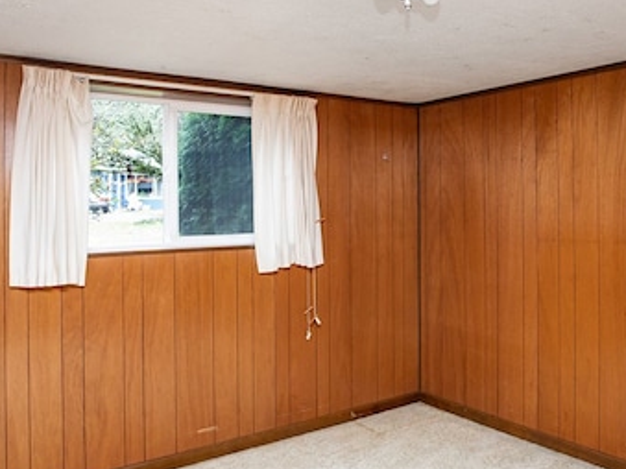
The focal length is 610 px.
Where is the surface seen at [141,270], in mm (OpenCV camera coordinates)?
(-961, 197, 3517)

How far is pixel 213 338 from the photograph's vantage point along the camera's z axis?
3757mm

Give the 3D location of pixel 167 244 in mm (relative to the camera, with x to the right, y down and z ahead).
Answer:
(-843, 53, 3615)

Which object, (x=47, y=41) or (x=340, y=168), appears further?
(x=340, y=168)

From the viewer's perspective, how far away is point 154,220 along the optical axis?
3.60 metres

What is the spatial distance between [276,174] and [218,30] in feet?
4.37

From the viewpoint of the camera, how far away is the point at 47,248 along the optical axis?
3.20 m

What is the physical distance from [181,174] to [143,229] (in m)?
0.40

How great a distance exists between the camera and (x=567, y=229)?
359 cm

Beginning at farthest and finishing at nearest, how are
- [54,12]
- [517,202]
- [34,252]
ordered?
[517,202], [34,252], [54,12]

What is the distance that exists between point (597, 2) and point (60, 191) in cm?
267

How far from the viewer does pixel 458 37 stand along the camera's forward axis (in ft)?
8.99

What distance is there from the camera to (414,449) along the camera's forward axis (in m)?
3.79

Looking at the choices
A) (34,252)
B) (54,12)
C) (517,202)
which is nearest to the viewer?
(54,12)

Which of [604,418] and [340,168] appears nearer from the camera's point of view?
[604,418]

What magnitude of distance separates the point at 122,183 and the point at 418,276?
2288 mm

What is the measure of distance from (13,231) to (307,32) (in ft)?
5.77

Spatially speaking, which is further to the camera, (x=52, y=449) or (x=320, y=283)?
(x=320, y=283)

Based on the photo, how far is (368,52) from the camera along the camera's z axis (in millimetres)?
3018

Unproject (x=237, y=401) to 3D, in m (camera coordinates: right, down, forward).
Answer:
(-0.46, 1.02, 3.85)

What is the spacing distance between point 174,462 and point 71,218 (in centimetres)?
151

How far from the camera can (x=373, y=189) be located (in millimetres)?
4414

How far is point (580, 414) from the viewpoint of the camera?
3.57 m
